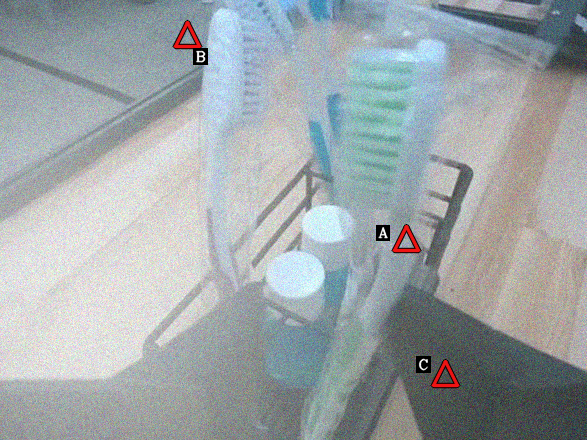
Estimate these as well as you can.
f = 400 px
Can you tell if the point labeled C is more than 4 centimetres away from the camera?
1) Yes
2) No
1

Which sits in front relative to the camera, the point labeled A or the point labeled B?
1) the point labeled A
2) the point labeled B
1

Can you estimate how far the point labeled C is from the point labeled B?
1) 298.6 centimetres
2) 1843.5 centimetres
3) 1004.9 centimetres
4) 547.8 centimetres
1

